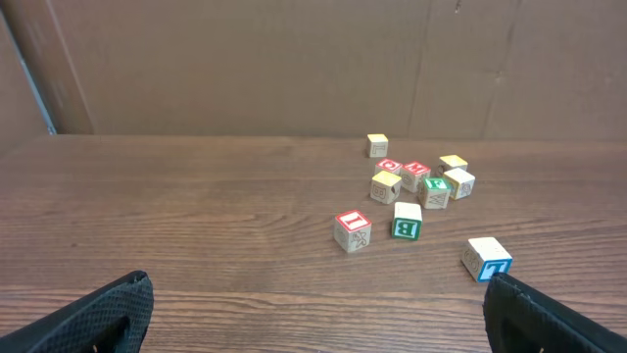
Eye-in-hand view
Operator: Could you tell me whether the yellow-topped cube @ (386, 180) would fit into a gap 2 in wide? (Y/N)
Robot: Y
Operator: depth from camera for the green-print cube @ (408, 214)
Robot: 35.7 cm
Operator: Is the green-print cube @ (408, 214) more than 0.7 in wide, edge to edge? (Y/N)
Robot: Y
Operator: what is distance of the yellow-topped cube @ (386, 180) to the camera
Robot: 41.7 cm
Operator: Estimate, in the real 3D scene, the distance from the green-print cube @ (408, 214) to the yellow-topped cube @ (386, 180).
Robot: 7.1 cm
